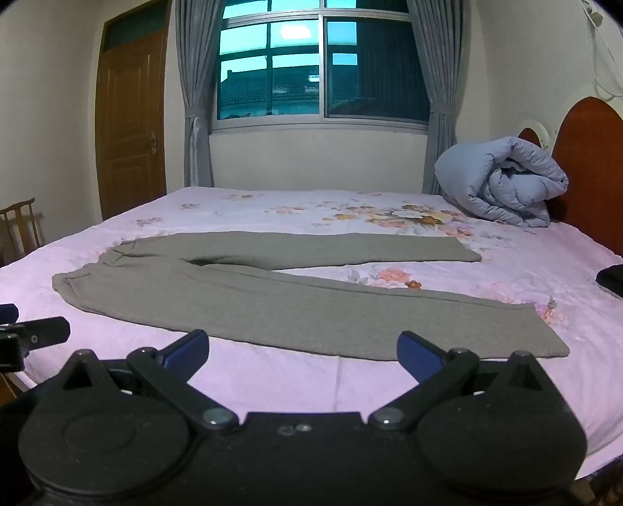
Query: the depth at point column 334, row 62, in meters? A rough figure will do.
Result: 1.66 meters
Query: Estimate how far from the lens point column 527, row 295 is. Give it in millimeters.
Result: 411 millimeters
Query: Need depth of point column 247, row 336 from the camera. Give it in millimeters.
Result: 333 millimeters
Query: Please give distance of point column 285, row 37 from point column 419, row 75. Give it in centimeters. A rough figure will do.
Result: 101 centimeters
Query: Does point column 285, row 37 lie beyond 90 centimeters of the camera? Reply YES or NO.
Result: YES
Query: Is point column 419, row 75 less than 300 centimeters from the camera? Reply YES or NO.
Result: YES
